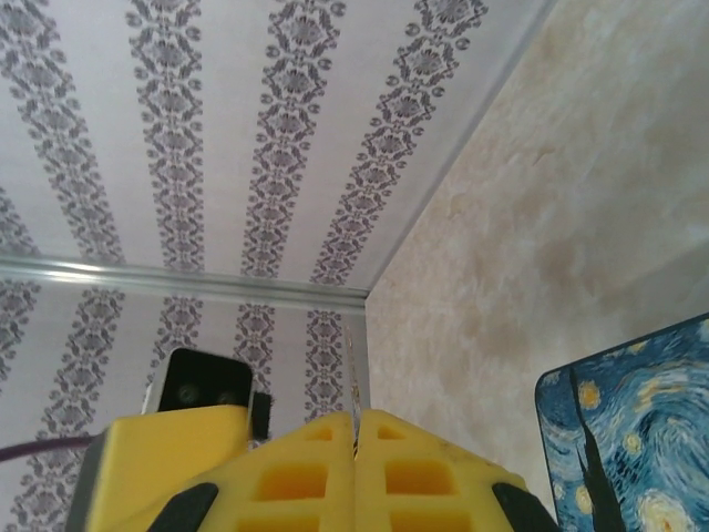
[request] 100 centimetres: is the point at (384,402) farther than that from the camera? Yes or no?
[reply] no
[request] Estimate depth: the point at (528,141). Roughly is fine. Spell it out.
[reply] thirty-nine centimetres
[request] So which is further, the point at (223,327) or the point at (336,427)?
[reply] the point at (223,327)
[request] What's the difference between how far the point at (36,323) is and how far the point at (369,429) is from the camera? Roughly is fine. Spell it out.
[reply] sixty-four centimetres
